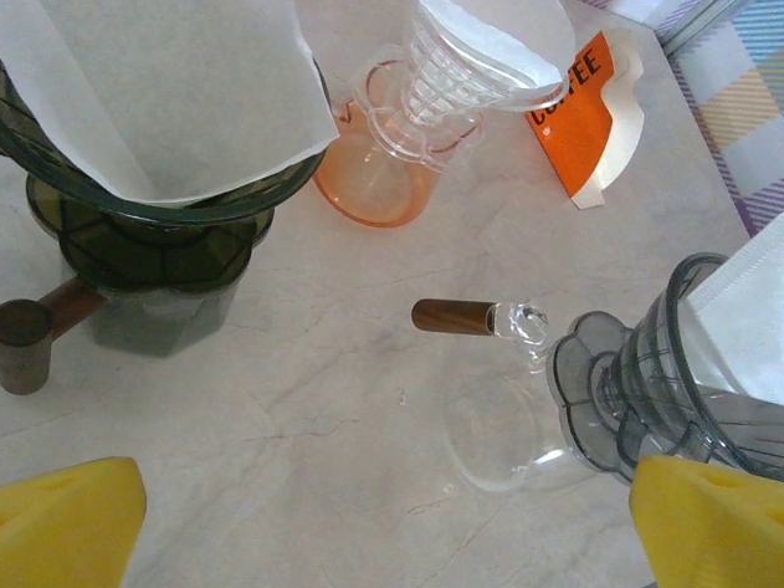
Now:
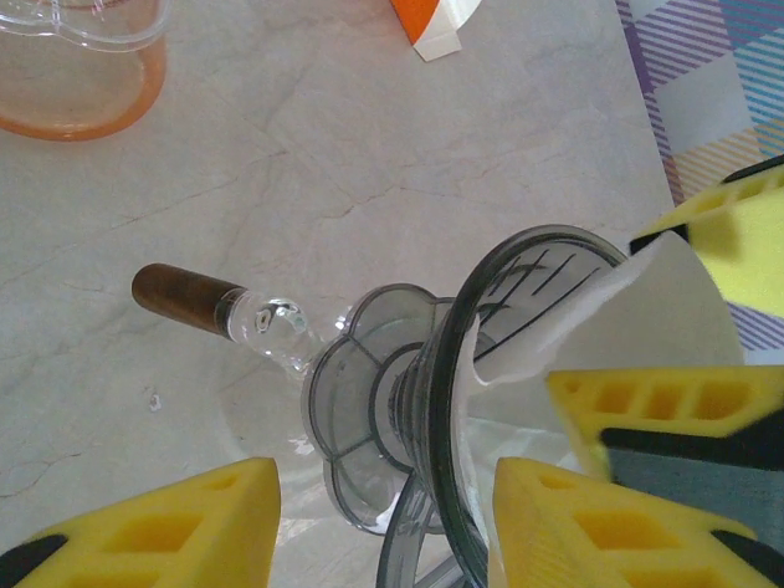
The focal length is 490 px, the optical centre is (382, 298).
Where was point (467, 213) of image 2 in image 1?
hidden
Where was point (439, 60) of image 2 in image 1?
[589, 209]
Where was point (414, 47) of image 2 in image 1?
[571, 199]
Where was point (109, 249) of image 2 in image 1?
[385, 295]
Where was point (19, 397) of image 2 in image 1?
[330, 373]
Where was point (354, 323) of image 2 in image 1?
[577, 328]
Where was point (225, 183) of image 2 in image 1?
[452, 267]
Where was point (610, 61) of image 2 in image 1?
[724, 224]
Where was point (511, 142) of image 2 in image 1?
[645, 272]
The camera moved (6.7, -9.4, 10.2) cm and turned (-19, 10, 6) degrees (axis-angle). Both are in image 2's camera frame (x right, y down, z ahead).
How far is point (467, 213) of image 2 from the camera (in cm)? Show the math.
In image 1: hidden, so can't triangulate
Estimated depth ≈ 37.9 cm
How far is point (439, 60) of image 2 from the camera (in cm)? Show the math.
In image 1: (589, 209)
Lens distortion: small
With the camera's turn undone = (589, 209) rotated by (19, -10, -6) degrees = (494, 15)
Shift in x = 494 − 439 = 55 px
Pixels from centre = 494 − 382 = 112 px
Depth = (focal length × move right − pixels from centre × move ahead) / shift = (490 × 6.7 − 112 × 10.2) / 55 = (3283 − 1142.4) / 55 = 2140.6 / 55 = 38.9 cm
